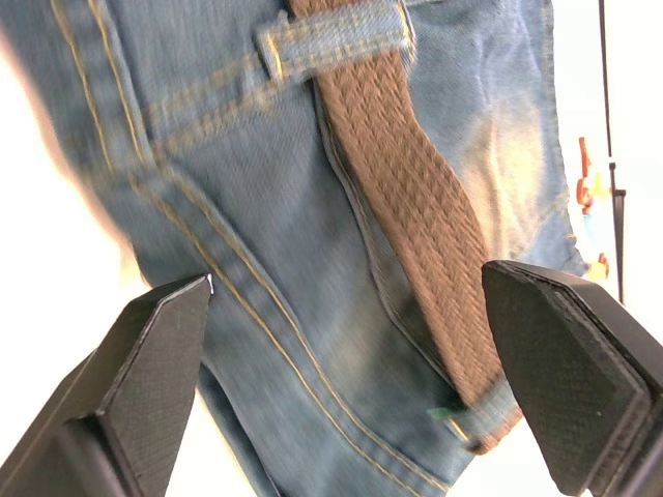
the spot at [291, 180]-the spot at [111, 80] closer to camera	The spot at [111, 80].
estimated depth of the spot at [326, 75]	12 cm.
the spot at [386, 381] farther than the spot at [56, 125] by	5 cm.
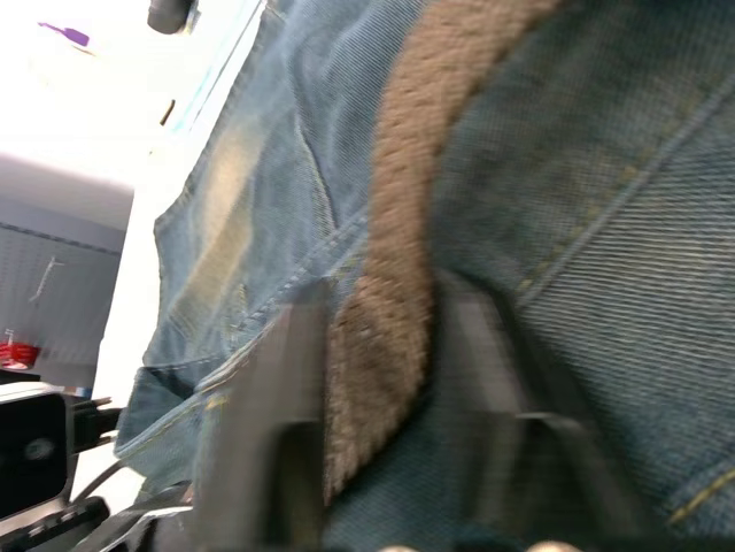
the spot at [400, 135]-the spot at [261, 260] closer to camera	The spot at [400, 135].
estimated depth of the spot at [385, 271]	9 cm.
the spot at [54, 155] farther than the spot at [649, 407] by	78 cm.
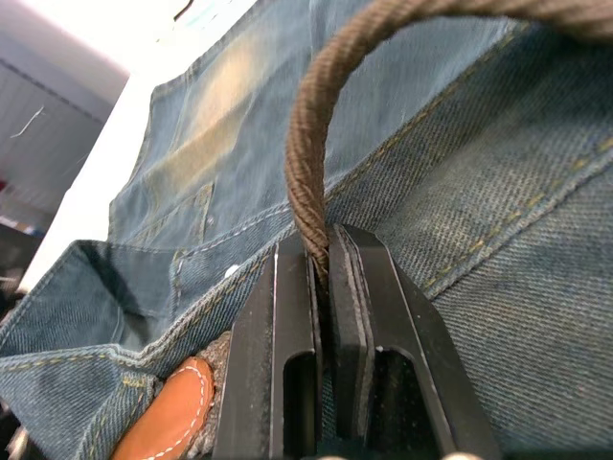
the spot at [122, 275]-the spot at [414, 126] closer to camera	The spot at [414, 126].
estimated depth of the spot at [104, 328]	20 cm.
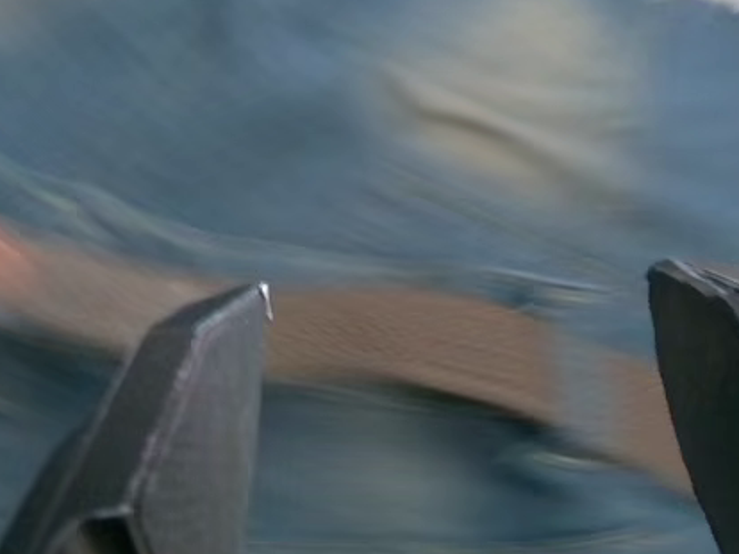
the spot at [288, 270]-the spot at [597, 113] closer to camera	The spot at [288, 270].
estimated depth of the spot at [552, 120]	30 cm.
